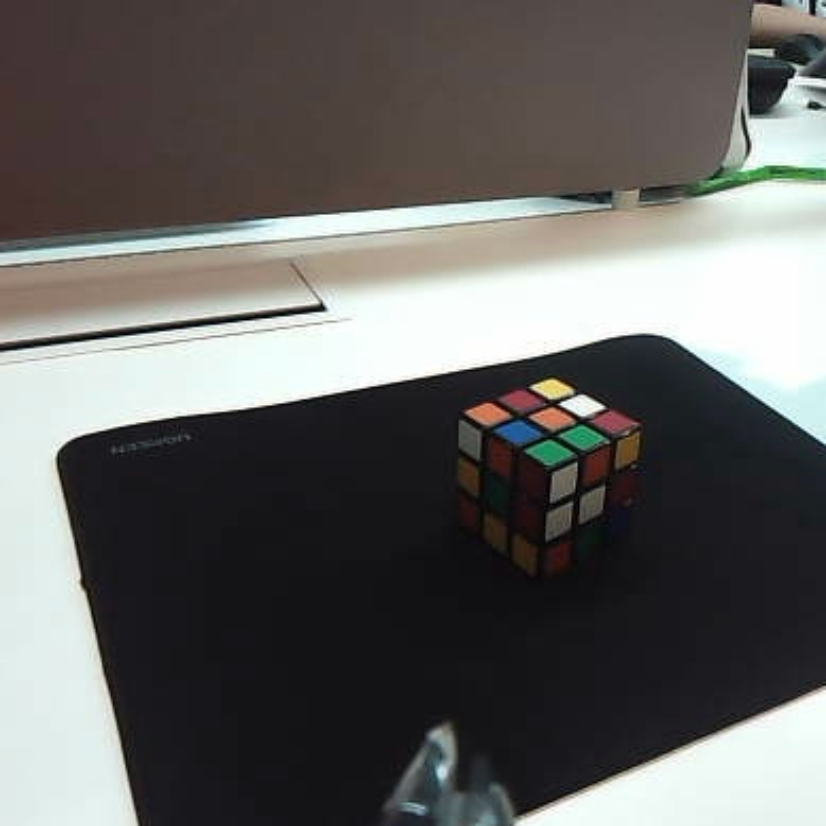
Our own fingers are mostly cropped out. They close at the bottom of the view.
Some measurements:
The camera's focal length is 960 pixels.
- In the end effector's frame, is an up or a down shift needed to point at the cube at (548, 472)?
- down
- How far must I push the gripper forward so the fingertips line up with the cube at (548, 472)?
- 0.259m
